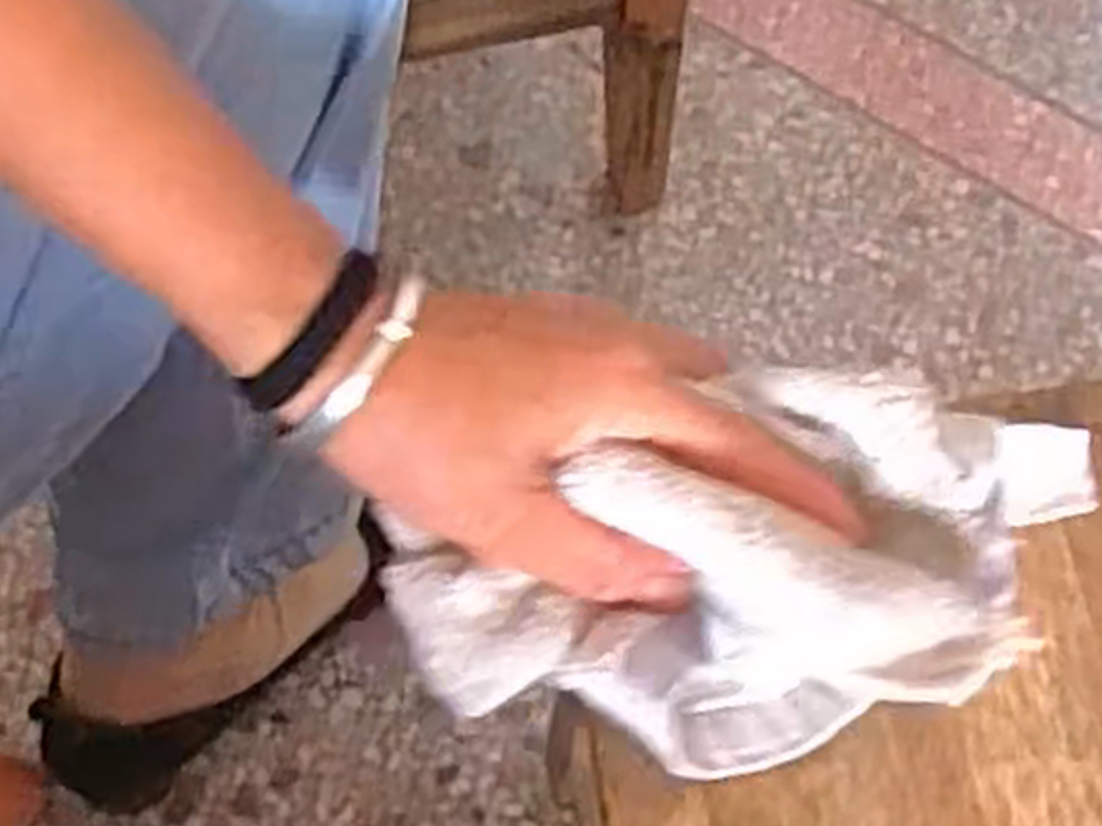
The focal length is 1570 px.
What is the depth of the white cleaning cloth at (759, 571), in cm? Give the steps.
Opposite edges: (419, 680), (1090, 440)
True size ≈ 18.0 cm
Size in the image = √((1090 − 419)² + (680 − 440)²) = 713 px
Depth = focal length × true size ÷ size in the image = 1570 × 18.0 ÷ 713 = 39.6 cm
